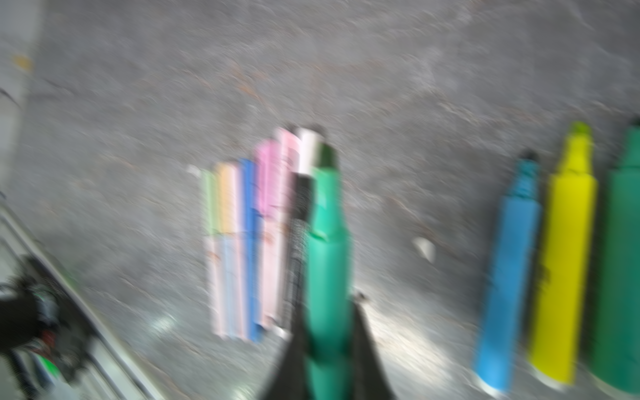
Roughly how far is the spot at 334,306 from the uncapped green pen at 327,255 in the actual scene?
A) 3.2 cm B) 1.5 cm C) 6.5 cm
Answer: B
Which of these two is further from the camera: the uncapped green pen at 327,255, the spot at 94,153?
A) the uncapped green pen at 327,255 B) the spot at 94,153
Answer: B
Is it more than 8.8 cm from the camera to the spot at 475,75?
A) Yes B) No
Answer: A
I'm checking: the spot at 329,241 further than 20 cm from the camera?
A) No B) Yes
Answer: A
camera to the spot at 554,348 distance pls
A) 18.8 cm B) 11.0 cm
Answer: B
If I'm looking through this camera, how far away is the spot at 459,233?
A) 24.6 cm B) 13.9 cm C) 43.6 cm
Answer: B
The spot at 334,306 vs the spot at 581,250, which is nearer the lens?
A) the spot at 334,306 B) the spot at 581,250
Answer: A
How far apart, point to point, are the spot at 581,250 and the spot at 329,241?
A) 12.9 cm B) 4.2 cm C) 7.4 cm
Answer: A
